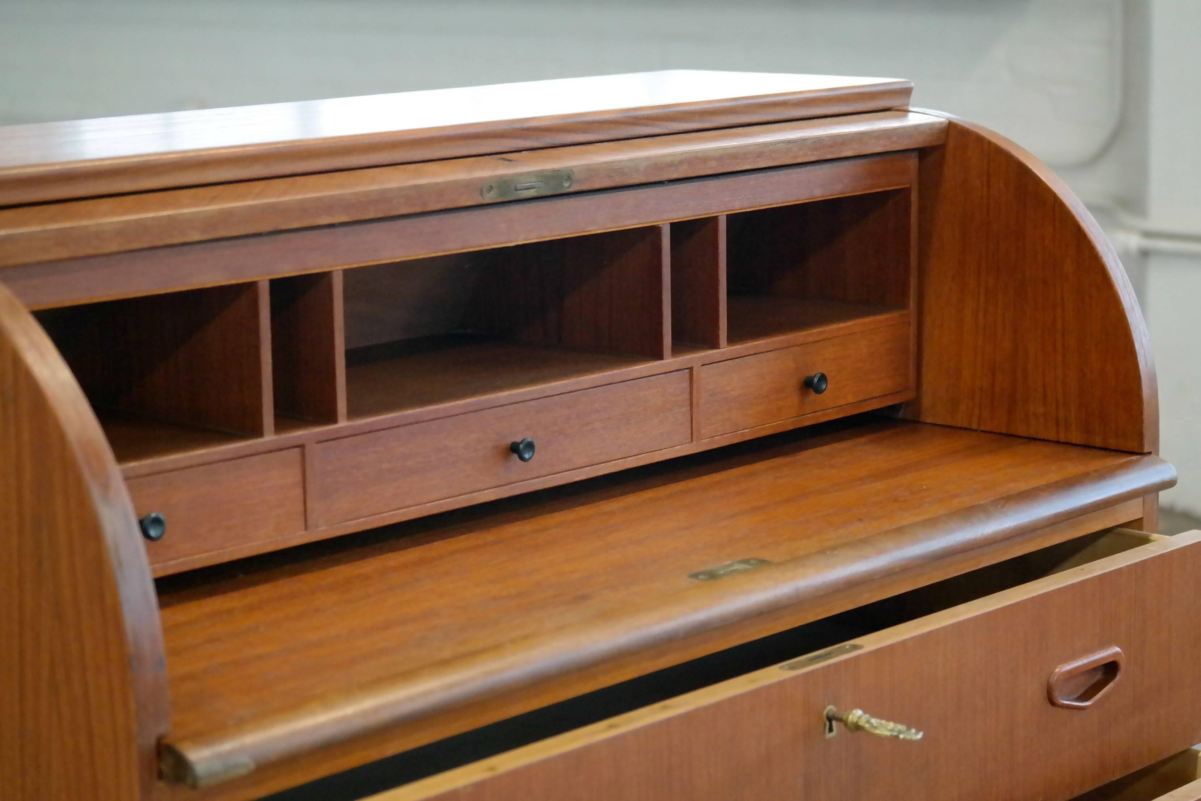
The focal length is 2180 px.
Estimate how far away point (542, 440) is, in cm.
163.6
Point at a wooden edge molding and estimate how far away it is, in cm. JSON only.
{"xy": [653, 622], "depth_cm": 143.1}
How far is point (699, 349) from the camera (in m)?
1.742
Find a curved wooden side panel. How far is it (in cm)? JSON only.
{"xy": [1023, 304], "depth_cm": 185.9}
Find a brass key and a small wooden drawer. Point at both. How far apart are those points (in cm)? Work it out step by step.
Brass key: pixel (867, 724), depth ≈ 148.9 cm
Small wooden drawer: pixel (490, 442), depth ≈ 160.5 cm
Gap in the image plane ≈ 32.5 cm
Depth gap = 160.5 - 148.9 = 11.6 cm
Distance = √(gap in the image plane² + depth gap²) = √(32.5² + 11.6²) = 34.5 cm
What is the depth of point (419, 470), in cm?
156.9
